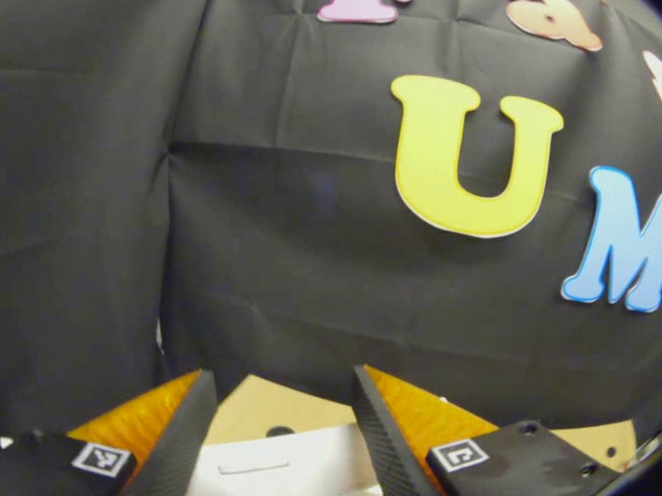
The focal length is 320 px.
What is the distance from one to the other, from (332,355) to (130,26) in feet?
3.297

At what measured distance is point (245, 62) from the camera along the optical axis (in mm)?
630

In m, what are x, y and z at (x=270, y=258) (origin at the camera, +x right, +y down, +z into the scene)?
(-0.136, 0.028, 0.700)

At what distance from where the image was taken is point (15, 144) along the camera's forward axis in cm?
30.9

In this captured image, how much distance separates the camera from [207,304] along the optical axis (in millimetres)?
769

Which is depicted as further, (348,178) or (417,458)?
(348,178)

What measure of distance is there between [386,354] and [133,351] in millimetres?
657

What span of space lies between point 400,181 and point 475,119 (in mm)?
231

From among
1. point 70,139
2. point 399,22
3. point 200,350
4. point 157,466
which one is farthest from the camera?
point 200,350

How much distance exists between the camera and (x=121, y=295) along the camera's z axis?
2.077ft

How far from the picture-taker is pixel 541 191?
54.6cm

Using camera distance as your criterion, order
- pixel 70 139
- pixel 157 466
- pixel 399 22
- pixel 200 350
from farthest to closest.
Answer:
pixel 200 350 → pixel 399 22 → pixel 70 139 → pixel 157 466

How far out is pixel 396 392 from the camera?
0.130 m

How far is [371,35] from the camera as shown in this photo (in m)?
0.567

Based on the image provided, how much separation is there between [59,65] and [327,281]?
763mm

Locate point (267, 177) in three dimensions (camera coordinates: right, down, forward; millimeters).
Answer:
(-137, -176, 667)

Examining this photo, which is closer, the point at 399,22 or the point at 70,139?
the point at 70,139

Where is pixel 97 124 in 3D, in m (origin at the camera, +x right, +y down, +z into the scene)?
(-0.463, -0.290, 0.467)

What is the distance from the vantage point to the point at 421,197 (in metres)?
0.611

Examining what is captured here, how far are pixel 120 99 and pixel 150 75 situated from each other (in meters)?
0.111

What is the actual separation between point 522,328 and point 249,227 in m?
0.682

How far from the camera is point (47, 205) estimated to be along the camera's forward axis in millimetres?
413

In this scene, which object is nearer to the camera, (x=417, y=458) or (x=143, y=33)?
(x=417, y=458)
